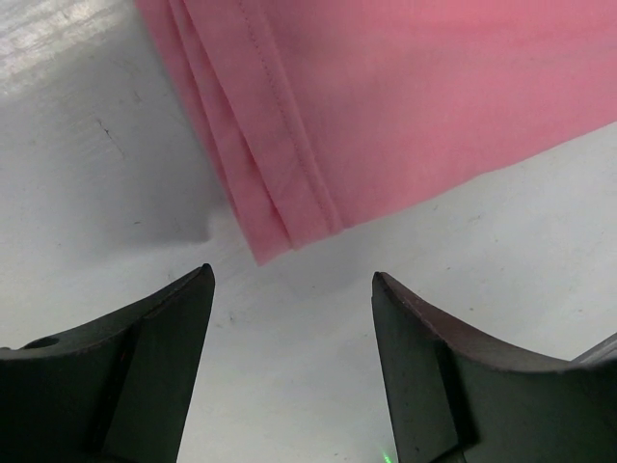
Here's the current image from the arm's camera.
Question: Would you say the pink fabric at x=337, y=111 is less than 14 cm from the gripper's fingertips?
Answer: yes

